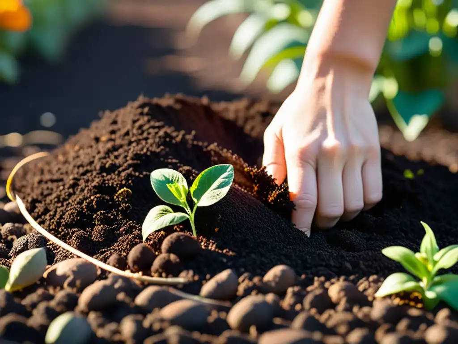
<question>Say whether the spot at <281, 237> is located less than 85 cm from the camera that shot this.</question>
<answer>yes</answer>
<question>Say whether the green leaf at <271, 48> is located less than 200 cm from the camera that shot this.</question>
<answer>yes</answer>
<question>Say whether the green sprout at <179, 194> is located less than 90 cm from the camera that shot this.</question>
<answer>yes</answer>
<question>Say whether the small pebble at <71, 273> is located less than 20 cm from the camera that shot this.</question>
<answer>no</answer>
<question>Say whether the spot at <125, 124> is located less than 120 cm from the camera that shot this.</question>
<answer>yes</answer>
